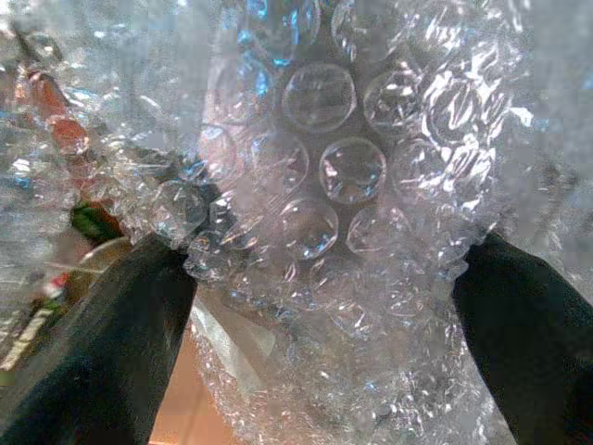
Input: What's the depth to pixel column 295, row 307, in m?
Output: 0.095
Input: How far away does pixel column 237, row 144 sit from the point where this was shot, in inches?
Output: 3.0
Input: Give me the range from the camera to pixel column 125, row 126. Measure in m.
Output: 0.083
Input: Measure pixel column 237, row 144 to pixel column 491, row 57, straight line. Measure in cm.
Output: 5.2
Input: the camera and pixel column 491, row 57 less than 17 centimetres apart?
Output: Yes
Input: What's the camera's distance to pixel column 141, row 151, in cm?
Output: 8.3
